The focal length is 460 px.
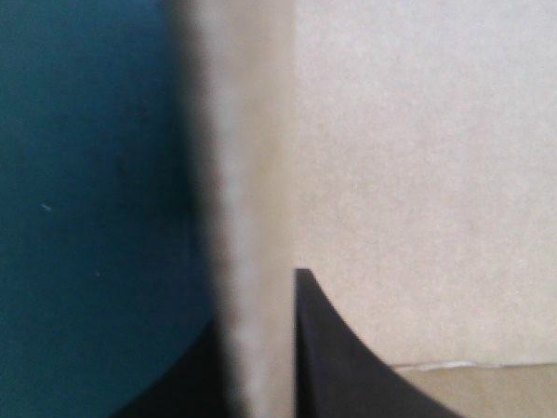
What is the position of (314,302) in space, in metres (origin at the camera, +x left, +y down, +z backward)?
(-0.008, 0.020, -0.098)

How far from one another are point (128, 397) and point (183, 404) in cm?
13.1

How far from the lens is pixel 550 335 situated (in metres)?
0.203

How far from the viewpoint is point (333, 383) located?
0.233 feet

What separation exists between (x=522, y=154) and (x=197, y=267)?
12.5 centimetres

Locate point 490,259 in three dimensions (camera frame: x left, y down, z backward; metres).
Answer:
(-0.084, 0.020, -0.187)

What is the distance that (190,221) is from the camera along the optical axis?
0.167 meters

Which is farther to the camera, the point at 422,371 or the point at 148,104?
the point at 422,371

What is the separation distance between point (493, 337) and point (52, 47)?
198 millimetres

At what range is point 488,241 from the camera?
18.3cm

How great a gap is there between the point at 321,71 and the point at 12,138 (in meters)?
0.097

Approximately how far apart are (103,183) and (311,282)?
0.269 feet

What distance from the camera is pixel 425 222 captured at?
17.7 cm

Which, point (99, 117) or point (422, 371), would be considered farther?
point (422, 371)

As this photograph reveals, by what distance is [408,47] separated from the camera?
5.68 inches

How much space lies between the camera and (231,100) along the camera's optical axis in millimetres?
147

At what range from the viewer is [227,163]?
15.7 centimetres

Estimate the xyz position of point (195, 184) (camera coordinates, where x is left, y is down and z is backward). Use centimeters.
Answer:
(2.9, -0.9, -16.2)

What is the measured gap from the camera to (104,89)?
138mm

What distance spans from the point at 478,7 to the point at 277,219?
0.094 meters
